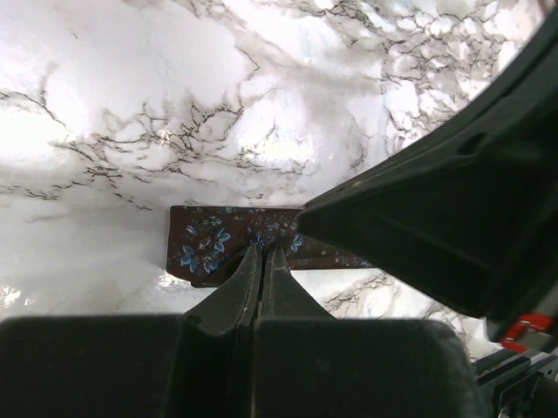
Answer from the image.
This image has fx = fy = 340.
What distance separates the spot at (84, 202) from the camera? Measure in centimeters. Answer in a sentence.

The spot at (84, 202) lies at roughly 15.6 centimeters from the camera.

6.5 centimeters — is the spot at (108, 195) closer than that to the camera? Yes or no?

No.

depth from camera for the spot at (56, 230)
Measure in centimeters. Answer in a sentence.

From the lens, the spot at (56, 230) is about 15.1 centimeters away.

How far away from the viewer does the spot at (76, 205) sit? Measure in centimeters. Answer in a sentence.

Along the camera's viewing axis, the spot at (76, 205) is 15.5 centimeters out.

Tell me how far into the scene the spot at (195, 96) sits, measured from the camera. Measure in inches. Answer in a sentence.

The camera sees the spot at (195, 96) at a depth of 7.1 inches.

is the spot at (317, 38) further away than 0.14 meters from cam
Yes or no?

Yes.

